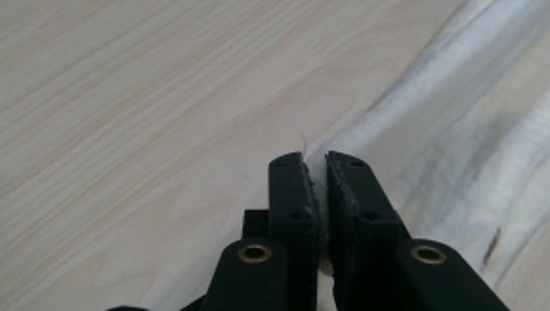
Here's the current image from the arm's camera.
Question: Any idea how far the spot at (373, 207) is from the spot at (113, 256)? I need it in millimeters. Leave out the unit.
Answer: 122

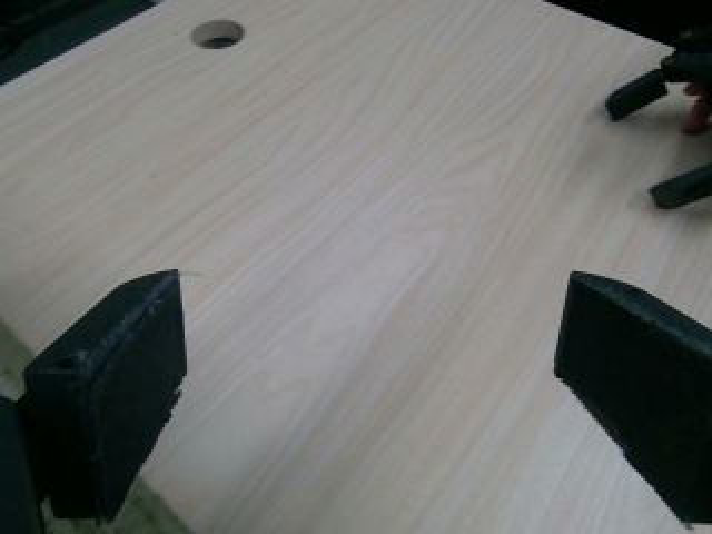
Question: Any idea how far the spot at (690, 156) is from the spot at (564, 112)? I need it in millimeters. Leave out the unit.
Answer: 97

